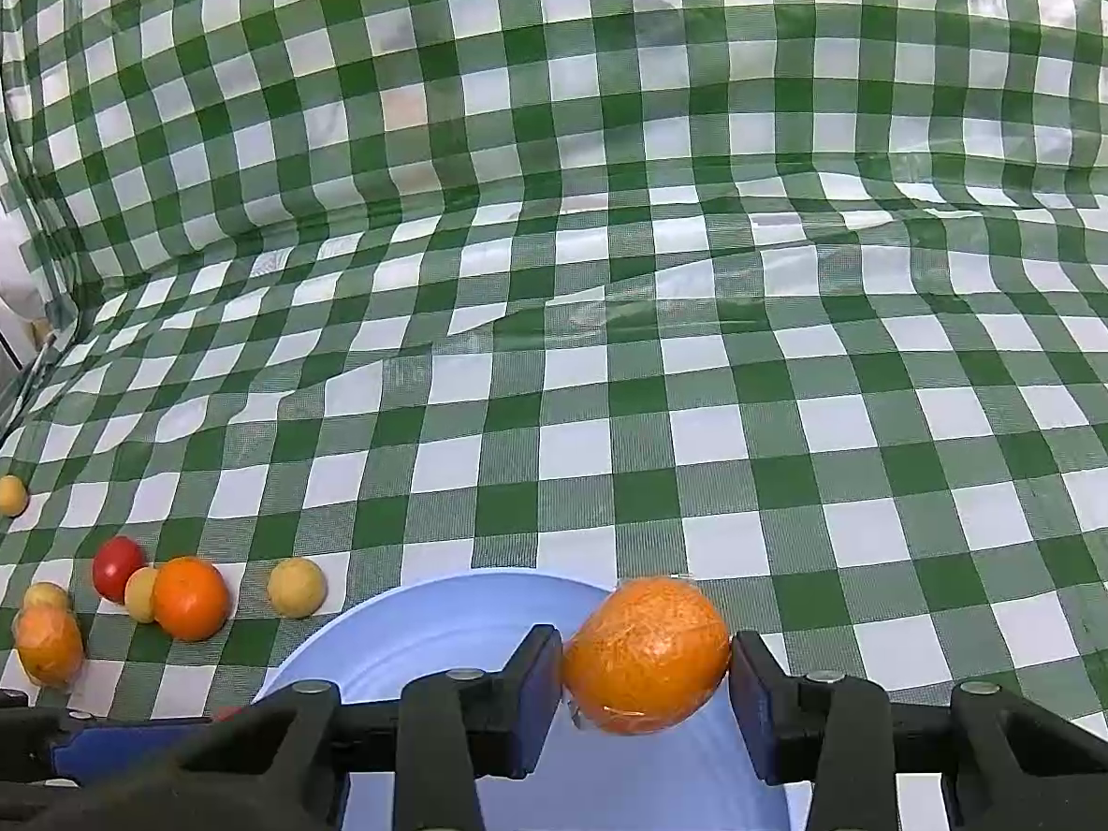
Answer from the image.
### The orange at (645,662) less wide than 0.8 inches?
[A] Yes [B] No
B

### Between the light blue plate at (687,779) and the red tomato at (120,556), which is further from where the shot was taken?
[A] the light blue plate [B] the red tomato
B

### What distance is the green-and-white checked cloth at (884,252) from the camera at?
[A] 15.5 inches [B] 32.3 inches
A

